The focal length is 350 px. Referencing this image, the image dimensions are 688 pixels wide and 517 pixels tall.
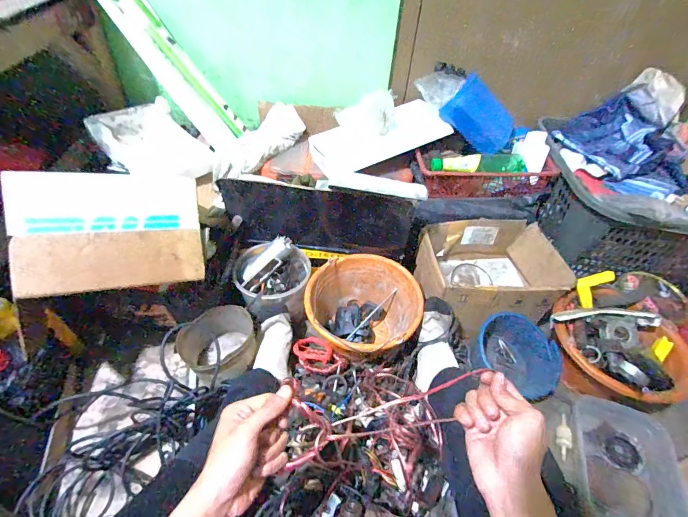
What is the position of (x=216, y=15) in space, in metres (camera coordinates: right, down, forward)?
(-0.300, -0.572, 0.822)

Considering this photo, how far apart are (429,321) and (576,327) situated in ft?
1.027

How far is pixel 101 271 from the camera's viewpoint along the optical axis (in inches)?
22.67

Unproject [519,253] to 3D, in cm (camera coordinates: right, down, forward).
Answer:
(45.4, -1.2, 90.5)

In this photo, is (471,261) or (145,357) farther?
(471,261)

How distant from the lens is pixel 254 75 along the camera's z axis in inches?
36.04

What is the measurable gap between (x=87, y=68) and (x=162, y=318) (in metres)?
0.591

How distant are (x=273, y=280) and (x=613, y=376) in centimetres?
72.8

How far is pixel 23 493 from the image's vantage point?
1.950 ft

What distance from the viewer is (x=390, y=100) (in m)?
0.819

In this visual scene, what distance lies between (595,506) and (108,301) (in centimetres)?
104.9

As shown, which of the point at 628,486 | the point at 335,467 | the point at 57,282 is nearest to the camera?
the point at 57,282

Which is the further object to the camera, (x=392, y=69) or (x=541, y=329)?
(x=392, y=69)

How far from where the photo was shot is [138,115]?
0.896 meters

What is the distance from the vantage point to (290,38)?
872 mm

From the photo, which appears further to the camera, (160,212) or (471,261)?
(471,261)

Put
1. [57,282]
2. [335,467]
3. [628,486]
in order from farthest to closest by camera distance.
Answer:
1. [628,486]
2. [335,467]
3. [57,282]

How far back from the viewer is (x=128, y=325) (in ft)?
2.571

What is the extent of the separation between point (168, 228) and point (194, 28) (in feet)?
1.772

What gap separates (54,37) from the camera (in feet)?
2.300

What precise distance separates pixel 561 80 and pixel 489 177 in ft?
1.430

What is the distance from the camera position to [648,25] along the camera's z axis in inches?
35.26

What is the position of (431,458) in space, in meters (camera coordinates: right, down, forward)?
(0.172, 0.391, 0.685)
